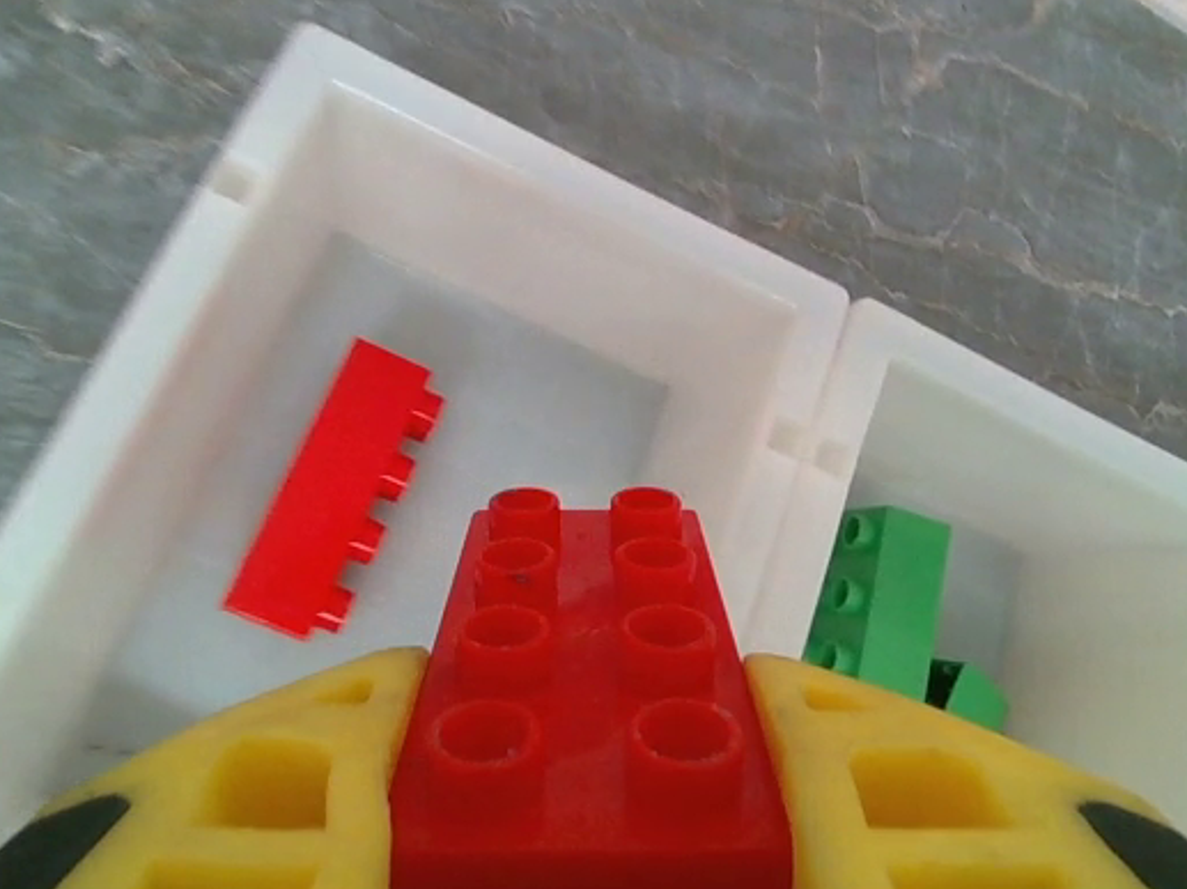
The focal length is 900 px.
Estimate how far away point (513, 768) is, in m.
0.066
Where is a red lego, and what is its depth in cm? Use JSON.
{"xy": [582, 779], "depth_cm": 6.7}
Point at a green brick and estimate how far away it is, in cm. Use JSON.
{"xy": [960, 687], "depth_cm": 22.0}
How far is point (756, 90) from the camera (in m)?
0.285
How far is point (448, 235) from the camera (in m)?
0.207
